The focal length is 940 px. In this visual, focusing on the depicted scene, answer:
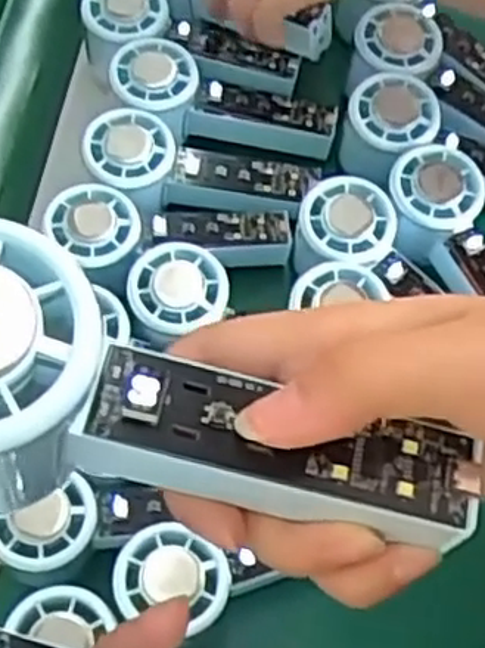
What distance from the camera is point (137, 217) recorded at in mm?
566

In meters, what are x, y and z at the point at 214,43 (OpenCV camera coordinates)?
(-0.019, -0.190, 0.641)

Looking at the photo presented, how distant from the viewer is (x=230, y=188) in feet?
1.95

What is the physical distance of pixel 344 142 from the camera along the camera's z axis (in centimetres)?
61.9

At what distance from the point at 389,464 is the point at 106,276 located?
0.35 m

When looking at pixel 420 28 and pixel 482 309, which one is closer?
pixel 482 309

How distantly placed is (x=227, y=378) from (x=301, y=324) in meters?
0.03

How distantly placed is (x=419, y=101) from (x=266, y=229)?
12.6 cm

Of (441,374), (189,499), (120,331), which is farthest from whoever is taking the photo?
(120,331)

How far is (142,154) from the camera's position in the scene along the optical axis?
1.889 feet

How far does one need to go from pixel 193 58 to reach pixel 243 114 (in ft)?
0.17

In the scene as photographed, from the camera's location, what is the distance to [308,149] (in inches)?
24.75

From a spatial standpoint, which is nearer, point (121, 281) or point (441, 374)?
point (441, 374)

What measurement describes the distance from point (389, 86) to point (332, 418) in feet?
1.41

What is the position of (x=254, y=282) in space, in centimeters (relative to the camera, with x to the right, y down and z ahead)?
(0.7, -2.6, 59.5)

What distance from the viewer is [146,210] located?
0.58 meters

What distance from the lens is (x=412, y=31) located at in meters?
0.62

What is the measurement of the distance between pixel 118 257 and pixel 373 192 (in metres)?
0.16

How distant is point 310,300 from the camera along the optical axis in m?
0.54

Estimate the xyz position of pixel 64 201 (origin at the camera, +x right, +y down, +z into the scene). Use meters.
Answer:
(-0.106, -0.073, 0.559)

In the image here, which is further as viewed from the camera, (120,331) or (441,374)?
(120,331)

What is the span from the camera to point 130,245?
55.9 cm

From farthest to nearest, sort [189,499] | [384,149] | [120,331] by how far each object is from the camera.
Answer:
[384,149]
[120,331]
[189,499]
